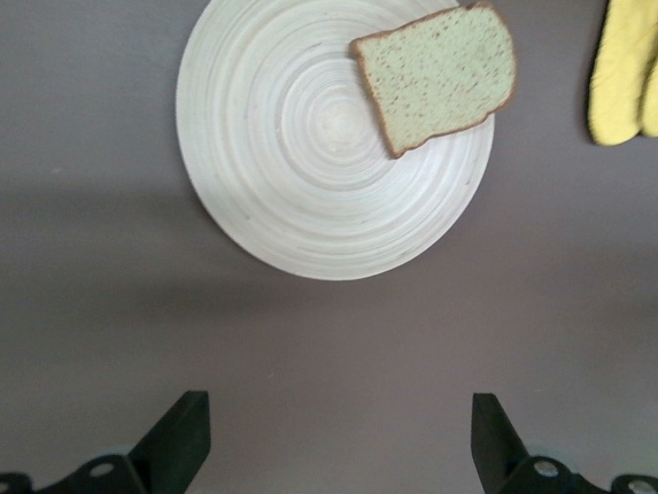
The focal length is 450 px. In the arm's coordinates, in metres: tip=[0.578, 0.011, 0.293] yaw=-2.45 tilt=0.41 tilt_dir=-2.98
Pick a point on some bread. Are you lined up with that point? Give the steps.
Bread: pixel (438, 74)
Spot straight below the gripper: (254, 222)
Error right in the picture ≈ 0.179 m
Error up in the picture ≈ 0.130 m
Picture right, in the arm's axes = (cos(yaw), sin(yaw)) = (cos(-2.45), sin(-2.45)) = (-0.770, -0.638)
Picture up, in the arm's axes = (-sin(yaw), cos(yaw)) = (0.638, -0.770)
Move = error right × picture right + error up × picture up = 0.179 × (-0.770, -0.638) + 0.130 × (0.638, -0.770) = (-0.055, -0.214) m
New position = tip + move = (0.578, 0.011) + (-0.055, -0.214) = (0.523, -0.203) m
Length of the move = √((-0.055)² + (-0.214)²) = 0.221 m
Lined up (within 0.02 m)? 0.221 ≥ 0.02, so no
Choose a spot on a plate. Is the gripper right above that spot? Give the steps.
Plate: pixel (292, 170)
Spot straight below the gripper: (254, 222)
Error right in the picture ≈ 0.041 m
Error up in the picture ≈ 0.044 m
Picture right, in the arm's axes = (cos(yaw), sin(yaw)) = (cos(-2.45), sin(-2.45)) = (-0.770, -0.638)
Picture up, in the arm's axes = (-sin(yaw), cos(yaw)) = (0.638, -0.770)
Move = error right × picture right + error up × picture up = 0.041 × (-0.770, -0.638) + 0.044 × (0.638, -0.770) = (-0.003, -0.060) m
New position = tip + move = (0.578, 0.011) + (-0.003, -0.060) = (0.575, -0.049) m
Length of the move = √((-0.003)² + (-0.060)²) = 0.060 m
Lined up (within 0.02 m)? 0.060 ≥ 0.02, so no
